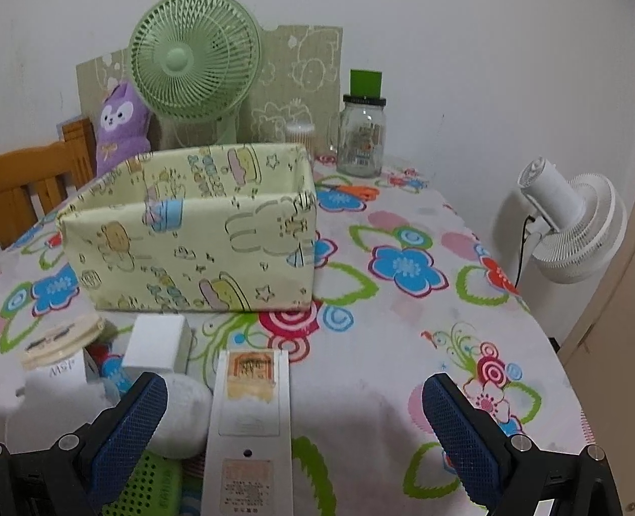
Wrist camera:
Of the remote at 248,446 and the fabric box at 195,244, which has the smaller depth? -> The remote.
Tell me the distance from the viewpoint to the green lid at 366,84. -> 0.438 m.
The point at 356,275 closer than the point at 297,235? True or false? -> False.
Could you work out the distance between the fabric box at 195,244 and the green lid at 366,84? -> 0.399 m.
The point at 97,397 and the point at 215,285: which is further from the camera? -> The point at 215,285.
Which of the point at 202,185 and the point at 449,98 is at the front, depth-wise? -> The point at 202,185.
